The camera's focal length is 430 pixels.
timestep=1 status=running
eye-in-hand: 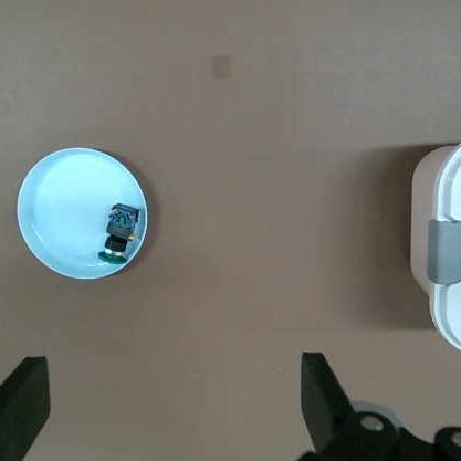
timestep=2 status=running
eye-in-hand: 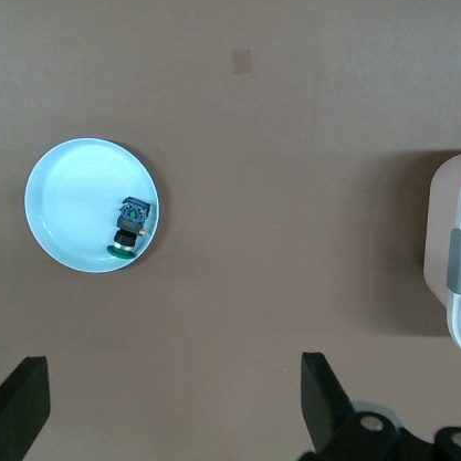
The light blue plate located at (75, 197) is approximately 18.8 cm in width.
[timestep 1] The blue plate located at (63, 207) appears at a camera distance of 60.8 cm.
